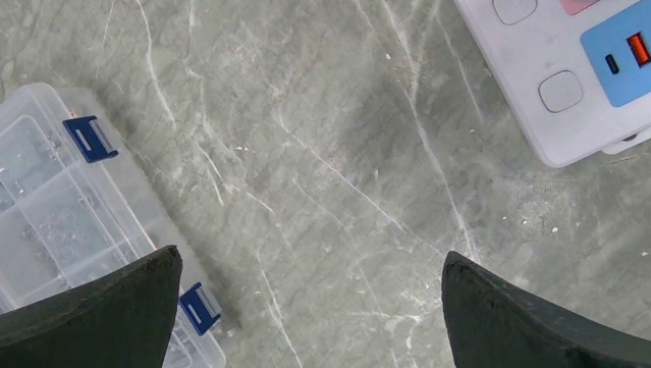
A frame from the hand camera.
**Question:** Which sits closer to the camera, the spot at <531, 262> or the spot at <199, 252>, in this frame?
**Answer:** spot at <531, 262>

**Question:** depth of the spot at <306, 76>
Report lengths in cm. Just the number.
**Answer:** 24.5

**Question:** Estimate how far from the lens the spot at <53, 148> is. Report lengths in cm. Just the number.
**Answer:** 25.0

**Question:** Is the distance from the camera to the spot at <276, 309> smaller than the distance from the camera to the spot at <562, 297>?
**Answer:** no

